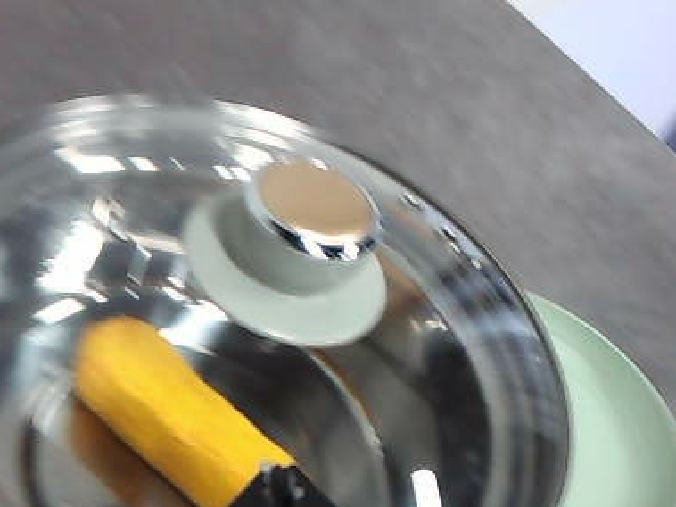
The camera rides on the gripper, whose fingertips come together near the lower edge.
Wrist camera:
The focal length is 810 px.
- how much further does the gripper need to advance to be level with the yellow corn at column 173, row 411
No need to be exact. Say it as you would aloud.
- seventeen centimetres
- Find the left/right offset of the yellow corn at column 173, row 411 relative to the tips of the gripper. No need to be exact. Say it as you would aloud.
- left: four centimetres
